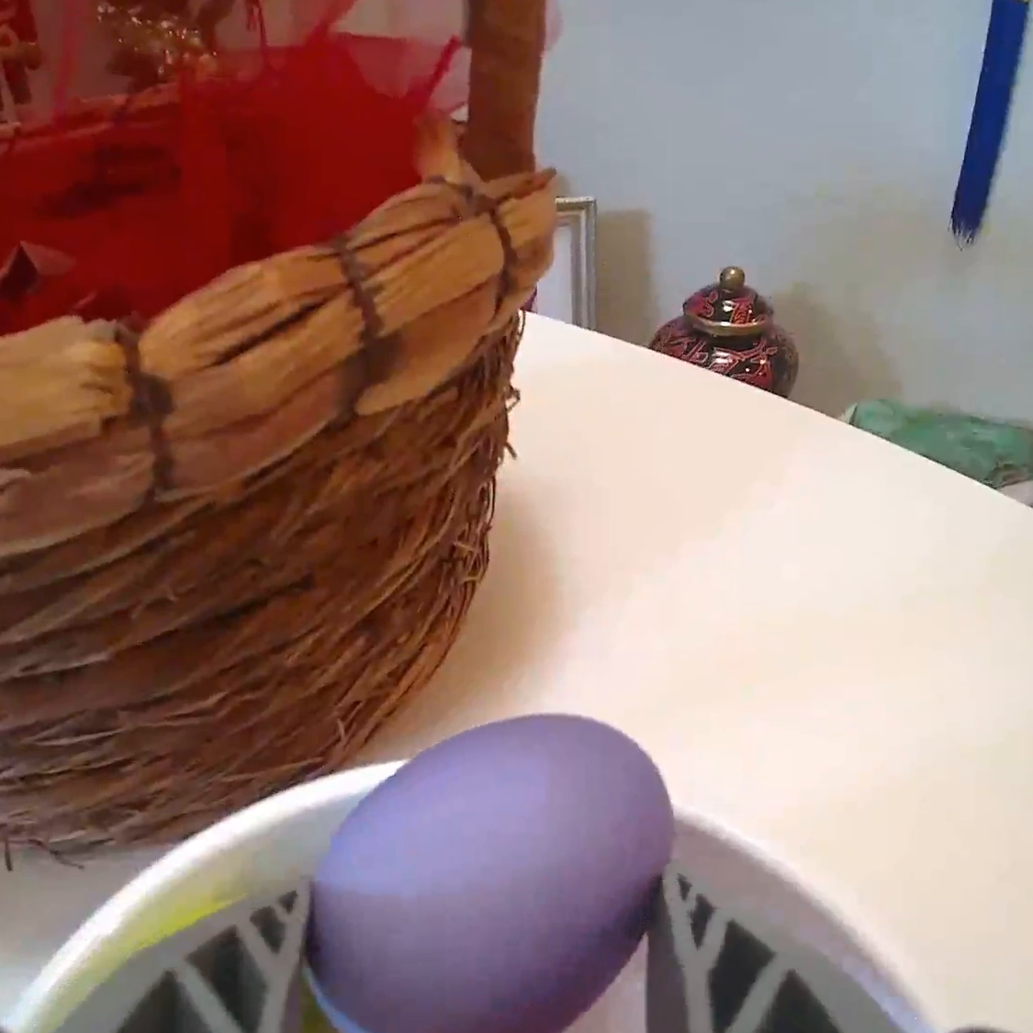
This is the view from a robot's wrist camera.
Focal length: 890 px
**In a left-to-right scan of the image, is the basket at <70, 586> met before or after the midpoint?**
Before

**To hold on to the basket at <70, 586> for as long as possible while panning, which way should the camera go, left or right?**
Left

